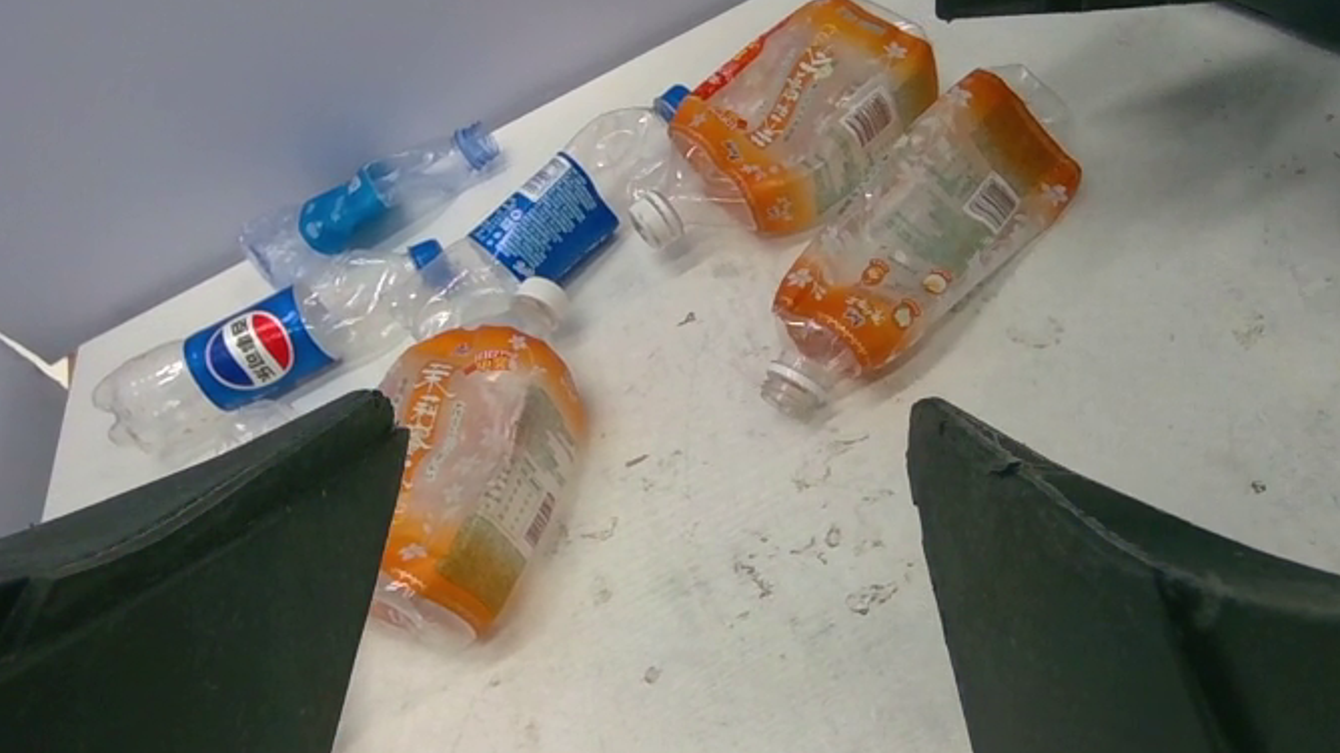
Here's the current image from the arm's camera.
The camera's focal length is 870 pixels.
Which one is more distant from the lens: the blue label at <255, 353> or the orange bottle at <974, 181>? The blue label is more distant.
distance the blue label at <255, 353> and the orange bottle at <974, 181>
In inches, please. It's about 17.1 inches.
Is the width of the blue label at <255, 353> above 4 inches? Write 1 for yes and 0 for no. 0
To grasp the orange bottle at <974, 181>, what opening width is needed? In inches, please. I'd say 2.8 inches.
